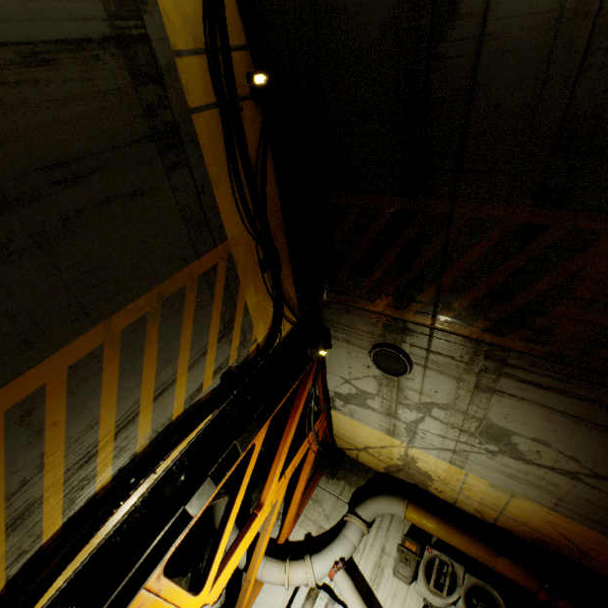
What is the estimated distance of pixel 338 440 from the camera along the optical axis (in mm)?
9382

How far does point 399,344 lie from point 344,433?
4.33 m

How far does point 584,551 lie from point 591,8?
351 inches

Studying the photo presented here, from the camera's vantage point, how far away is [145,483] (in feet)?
12.0

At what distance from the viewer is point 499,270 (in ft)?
13.3

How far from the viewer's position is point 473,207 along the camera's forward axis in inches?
149

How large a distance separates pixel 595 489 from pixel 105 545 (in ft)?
27.8

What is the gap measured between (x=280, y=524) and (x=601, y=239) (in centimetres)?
914

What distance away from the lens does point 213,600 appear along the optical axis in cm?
570

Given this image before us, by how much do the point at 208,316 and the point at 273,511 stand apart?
5.52 meters

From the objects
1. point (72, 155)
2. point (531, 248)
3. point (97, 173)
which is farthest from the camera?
point (531, 248)

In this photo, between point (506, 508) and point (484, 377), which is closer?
point (484, 377)

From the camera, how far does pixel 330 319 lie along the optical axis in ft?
21.0

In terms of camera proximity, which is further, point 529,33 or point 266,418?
point 266,418

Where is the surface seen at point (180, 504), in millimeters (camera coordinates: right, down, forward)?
(-1653, 2687, 4275)

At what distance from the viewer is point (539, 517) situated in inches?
256

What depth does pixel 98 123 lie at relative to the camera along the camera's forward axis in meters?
2.37

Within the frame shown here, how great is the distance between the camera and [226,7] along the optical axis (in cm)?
301

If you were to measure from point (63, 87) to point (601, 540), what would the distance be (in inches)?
395

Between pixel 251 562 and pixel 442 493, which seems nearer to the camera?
pixel 251 562

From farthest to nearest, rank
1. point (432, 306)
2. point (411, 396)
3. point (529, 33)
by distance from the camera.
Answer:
1. point (411, 396)
2. point (432, 306)
3. point (529, 33)

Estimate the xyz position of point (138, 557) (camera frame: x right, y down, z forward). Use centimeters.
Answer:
(-200, 306, 387)

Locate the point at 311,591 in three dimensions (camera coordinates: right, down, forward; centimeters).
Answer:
(18, 643, 714)
